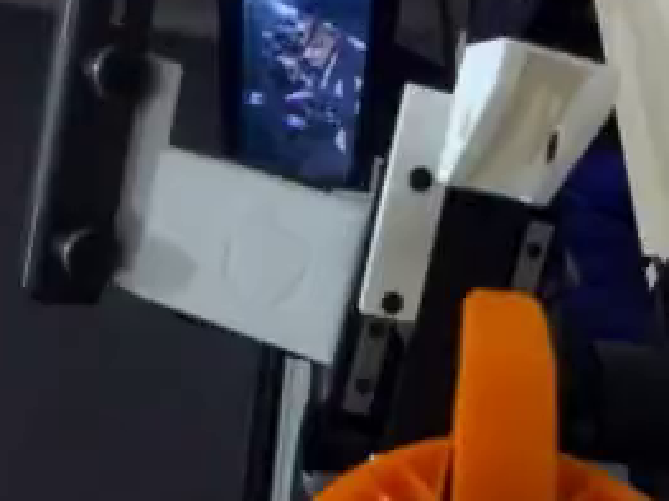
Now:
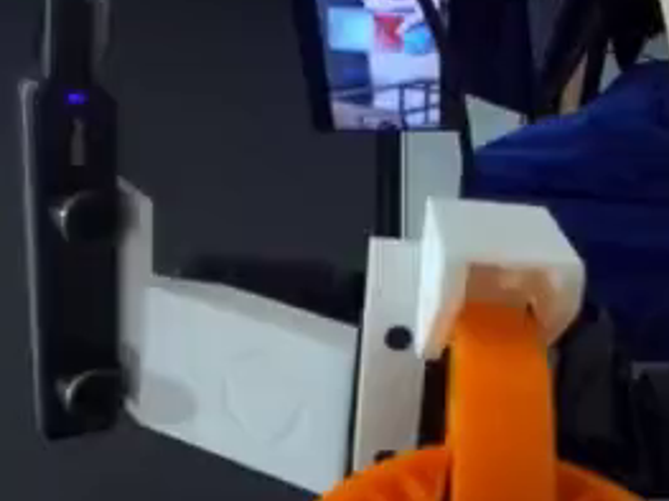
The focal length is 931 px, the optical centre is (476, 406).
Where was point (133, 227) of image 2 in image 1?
[157, 93]
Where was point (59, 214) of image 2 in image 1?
[92, 68]
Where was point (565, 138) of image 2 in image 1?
hidden
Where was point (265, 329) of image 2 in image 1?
[277, 202]
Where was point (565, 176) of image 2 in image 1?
hidden
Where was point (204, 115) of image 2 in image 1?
hidden
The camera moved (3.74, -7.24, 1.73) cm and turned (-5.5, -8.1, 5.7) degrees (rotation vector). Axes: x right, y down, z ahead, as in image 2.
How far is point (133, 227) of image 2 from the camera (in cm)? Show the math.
Same point in image 1: (157, 93)
Lens distortion: small
With the camera's turn undone = (157, 93) rotated by (5.5, 8.1, -5.7) degrees = (256, 32)
Disparity in y = 32 - 227 = -195 px
Pixels from centre = 32 - 406 = -374 px
Depth = (focal length * move down - pixels from centre * move ahead) / disparity = (931 * (-7.24) - (-374) * 1.73) / (-195) = (-6740.44 - (-647.02)) / (-195) = -6093.42 / (-195) = 31.2 cm
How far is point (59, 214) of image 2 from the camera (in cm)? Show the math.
Same point in image 1: (92, 68)
Lens distortion: small
With the camera's turn undone = (92, 68) rotated by (5.5, 8.1, -5.7) degrees = (192, 16)
Disparity in y = 16 - 214 = -198 px
Pixels from centre = 16 - 406 = -390 px
Depth = (focal length * move down - pixels from centre * move ahead) / disparity = (931 * (-7.24) - (-390) * 1.73) / (-198) = (-6740.44 - (-674.7)) / (-198) = -6065.74 / (-198) = 30.6 cm
